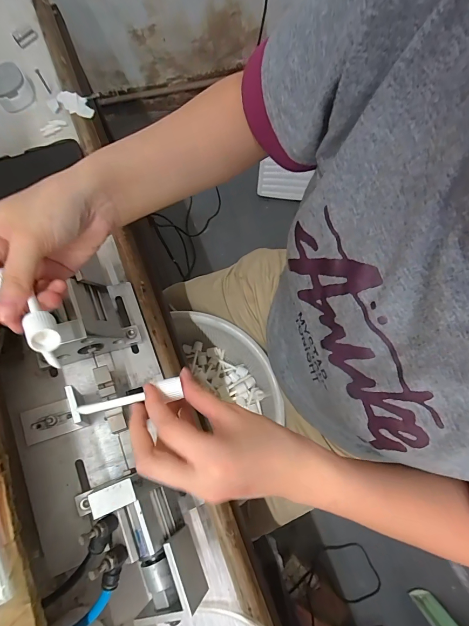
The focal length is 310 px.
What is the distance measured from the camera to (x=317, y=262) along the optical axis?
26.2cm

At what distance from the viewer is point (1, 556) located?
195 millimetres

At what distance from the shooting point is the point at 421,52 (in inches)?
6.97

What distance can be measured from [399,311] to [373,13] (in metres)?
0.16

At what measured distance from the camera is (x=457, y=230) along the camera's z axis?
0.18m

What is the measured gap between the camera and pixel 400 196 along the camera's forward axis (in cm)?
19.9

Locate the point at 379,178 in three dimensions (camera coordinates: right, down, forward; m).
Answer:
(0.090, -0.080, 0.210)

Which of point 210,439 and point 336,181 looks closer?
point 210,439

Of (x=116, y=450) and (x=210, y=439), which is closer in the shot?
(x=210, y=439)

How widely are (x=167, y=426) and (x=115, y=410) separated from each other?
13.9 centimetres

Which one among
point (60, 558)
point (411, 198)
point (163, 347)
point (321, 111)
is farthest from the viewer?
point (163, 347)

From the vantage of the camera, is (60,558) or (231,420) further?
(60,558)

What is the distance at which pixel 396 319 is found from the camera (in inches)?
8.47

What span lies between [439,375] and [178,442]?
166 mm

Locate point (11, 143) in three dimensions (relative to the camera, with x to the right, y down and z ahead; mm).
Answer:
(-329, -240, 490)

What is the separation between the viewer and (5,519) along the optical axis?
207 mm

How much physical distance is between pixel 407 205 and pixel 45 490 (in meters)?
0.40

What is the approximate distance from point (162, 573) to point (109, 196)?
0.33 metres

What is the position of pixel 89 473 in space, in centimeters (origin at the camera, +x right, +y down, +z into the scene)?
(-15.1, 17.1, 30.5)

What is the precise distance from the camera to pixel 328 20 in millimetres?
223

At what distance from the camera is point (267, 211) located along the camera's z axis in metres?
1.31

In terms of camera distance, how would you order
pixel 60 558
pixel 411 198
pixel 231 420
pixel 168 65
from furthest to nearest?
pixel 168 65 → pixel 60 558 → pixel 231 420 → pixel 411 198

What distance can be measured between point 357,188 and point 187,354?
51.2 centimetres
